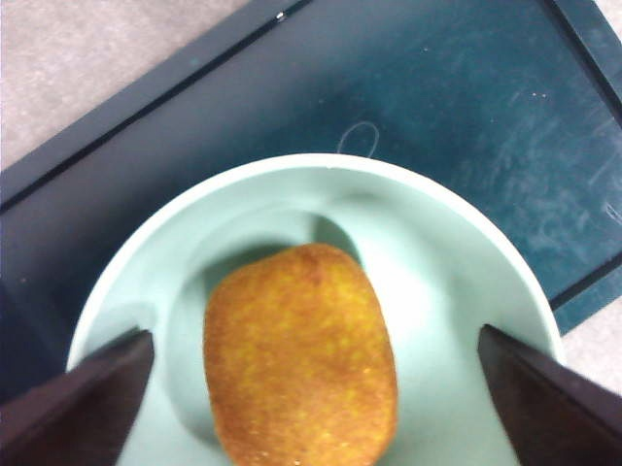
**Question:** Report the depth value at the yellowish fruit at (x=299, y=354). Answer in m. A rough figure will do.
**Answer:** Roughly 0.12 m.

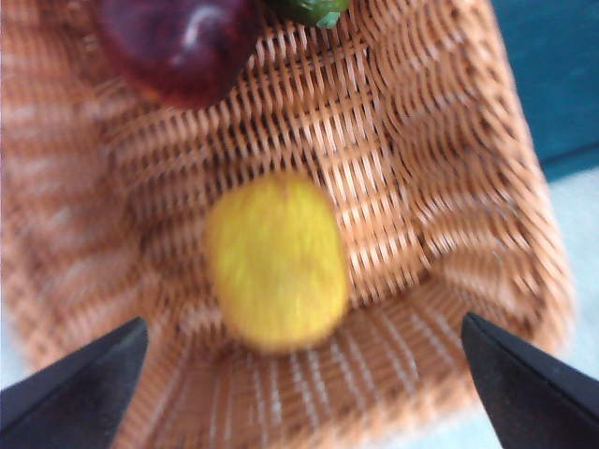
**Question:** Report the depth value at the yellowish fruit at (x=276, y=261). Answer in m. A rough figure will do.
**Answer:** Roughly 0.17 m.

